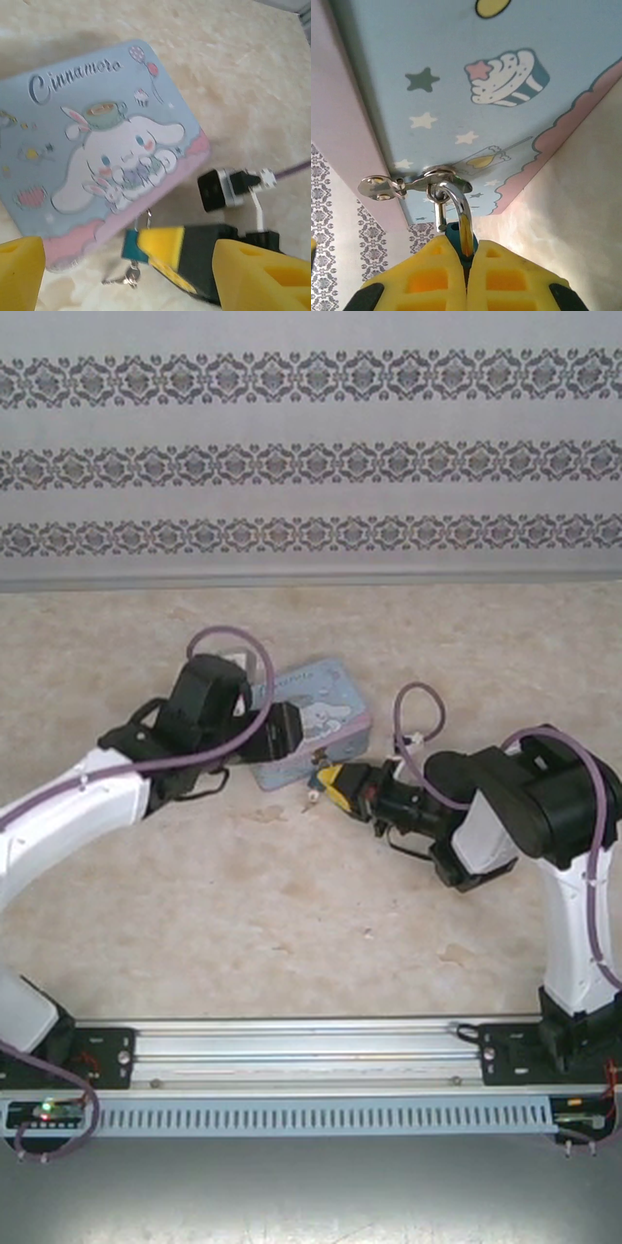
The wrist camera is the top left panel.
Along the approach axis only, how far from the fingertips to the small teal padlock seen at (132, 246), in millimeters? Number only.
90
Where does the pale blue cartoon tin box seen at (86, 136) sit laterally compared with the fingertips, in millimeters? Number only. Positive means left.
31
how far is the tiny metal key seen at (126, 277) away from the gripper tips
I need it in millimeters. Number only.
171
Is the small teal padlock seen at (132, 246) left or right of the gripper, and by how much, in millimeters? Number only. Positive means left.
-3
